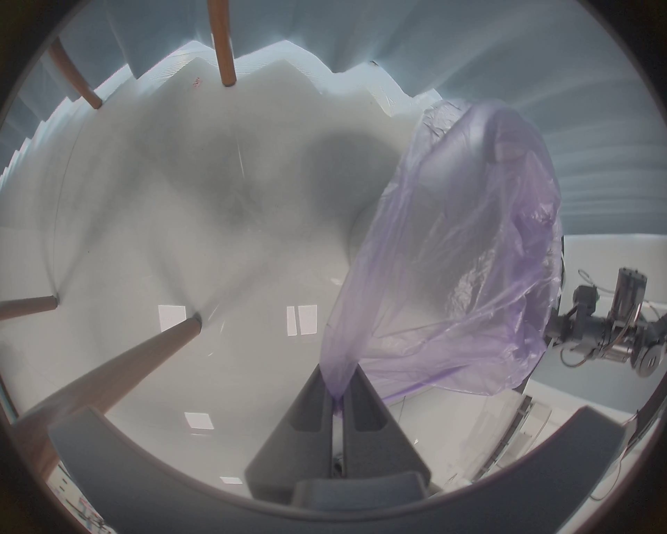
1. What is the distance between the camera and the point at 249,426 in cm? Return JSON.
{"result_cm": 24.5}
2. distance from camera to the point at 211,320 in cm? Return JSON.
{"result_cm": 22.8}
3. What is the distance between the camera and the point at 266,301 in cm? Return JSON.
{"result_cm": 25.7}
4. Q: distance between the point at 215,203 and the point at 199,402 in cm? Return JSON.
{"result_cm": 33.0}
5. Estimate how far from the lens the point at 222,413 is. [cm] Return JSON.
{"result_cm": 22.9}
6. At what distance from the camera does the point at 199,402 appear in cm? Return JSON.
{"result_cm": 21.6}
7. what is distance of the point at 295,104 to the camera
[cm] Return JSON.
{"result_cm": 25.1}
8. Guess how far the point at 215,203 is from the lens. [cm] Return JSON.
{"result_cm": 22.5}
